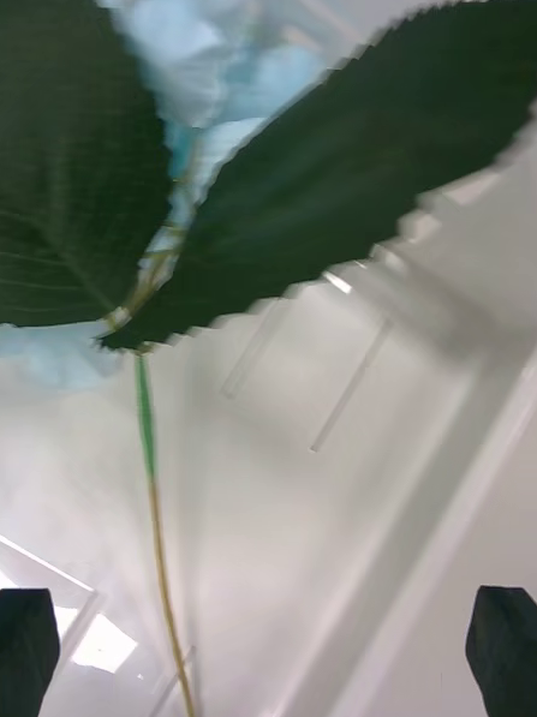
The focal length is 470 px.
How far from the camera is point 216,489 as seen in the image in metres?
0.215

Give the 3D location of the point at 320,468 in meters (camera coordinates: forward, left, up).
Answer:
(0.221, -0.024, -0.052)

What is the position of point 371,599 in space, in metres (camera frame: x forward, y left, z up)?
(0.210, -0.047, -0.110)

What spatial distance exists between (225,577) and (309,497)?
0.053m

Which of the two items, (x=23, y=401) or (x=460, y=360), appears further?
(x=460, y=360)

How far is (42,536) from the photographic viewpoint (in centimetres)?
20.4

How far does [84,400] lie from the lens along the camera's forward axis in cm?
20.9

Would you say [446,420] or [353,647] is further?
[446,420]

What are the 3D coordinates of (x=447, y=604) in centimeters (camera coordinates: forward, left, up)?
(23.5, -9.1, -12.5)

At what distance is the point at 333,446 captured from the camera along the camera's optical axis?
22.3 centimetres

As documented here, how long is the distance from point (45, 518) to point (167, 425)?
0.067 metres

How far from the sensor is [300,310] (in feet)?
0.734

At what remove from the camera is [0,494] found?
0.203 meters

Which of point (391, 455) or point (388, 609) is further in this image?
point (391, 455)

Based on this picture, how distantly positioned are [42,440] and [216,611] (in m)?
0.111

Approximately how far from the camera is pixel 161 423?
213 mm

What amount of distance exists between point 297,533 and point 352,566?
0.031 meters

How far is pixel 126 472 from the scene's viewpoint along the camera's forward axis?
0.210 m

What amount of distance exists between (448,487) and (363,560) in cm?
5.4

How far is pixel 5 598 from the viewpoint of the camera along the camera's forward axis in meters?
0.096

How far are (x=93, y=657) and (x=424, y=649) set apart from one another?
6.27 inches
